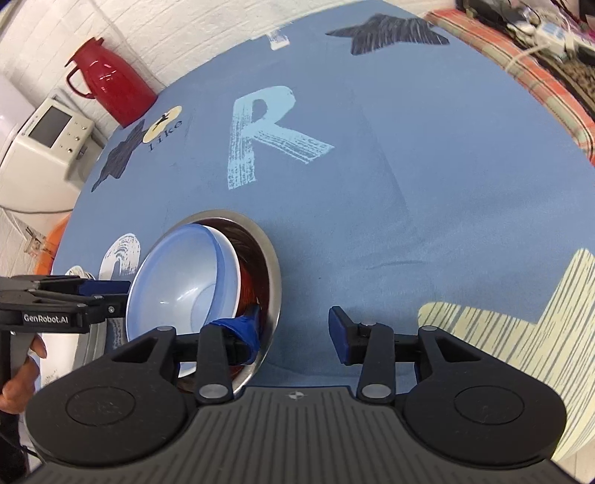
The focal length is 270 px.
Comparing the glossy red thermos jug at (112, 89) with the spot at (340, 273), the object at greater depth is the glossy red thermos jug at (112, 89).
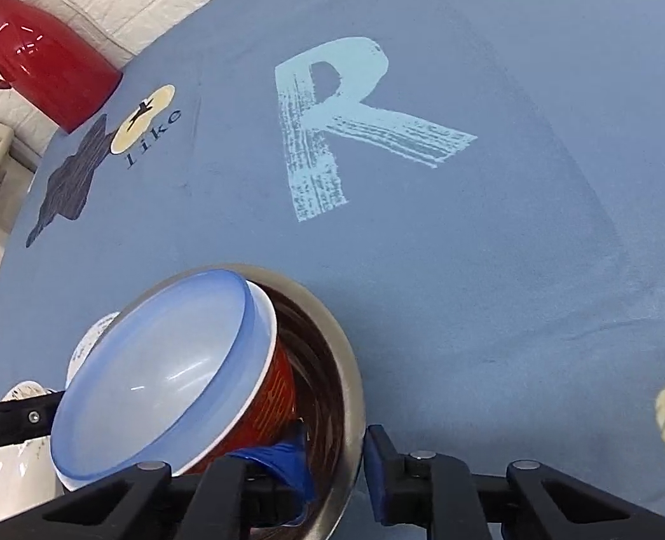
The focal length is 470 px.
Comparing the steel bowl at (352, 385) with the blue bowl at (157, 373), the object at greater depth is the blue bowl.
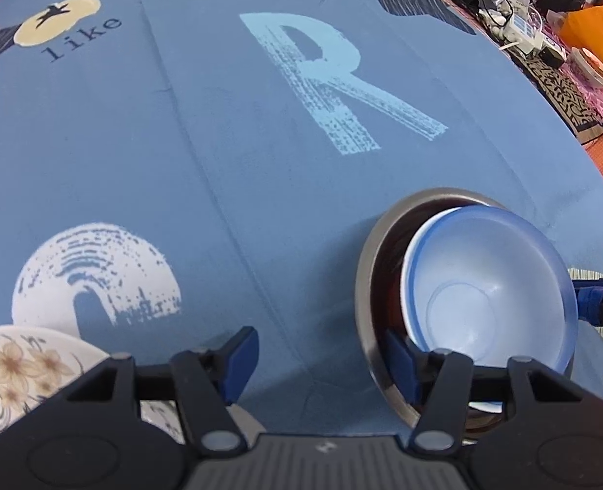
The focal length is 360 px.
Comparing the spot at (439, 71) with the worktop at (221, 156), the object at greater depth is the spot at (439, 71).
